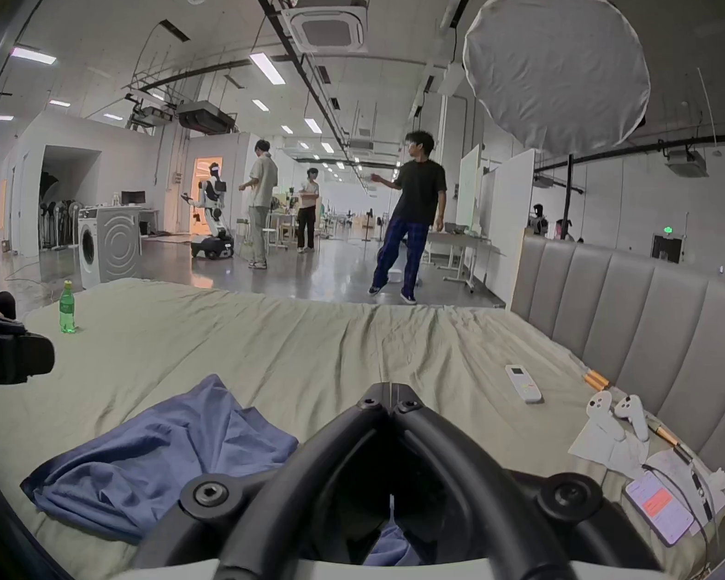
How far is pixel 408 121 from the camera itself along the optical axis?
6.617m

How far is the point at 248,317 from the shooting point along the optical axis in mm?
810

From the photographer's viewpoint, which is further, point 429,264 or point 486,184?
point 429,264

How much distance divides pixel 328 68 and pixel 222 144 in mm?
3567

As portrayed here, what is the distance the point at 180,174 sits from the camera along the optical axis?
235.58 inches

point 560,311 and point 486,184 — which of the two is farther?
point 486,184

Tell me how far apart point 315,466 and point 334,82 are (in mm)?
8060

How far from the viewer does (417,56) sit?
4236 millimetres

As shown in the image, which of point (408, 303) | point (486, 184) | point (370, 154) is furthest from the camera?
point (370, 154)

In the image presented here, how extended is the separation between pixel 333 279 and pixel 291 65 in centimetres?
439.0

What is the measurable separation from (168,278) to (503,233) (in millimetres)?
4314

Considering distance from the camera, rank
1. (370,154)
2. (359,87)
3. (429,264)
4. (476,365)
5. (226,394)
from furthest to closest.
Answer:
(370,154) > (359,87) > (429,264) > (476,365) > (226,394)

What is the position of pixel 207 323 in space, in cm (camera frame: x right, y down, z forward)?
(-48.6, 10.8, 73.2)

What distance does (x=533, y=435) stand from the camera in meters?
0.360

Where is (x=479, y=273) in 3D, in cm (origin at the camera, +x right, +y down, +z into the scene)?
(174.3, -23.4, 363.5)

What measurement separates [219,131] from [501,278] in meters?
7.789

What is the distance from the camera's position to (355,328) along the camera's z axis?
2.684 feet

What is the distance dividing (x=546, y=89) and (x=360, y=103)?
7465 millimetres

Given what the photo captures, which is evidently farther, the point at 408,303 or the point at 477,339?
the point at 408,303

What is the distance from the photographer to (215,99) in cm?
531.8

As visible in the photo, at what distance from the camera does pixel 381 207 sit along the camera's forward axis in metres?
7.302

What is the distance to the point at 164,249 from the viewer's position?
448.3cm

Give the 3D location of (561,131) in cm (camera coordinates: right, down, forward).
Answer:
(86.0, -69.7, 77.2)
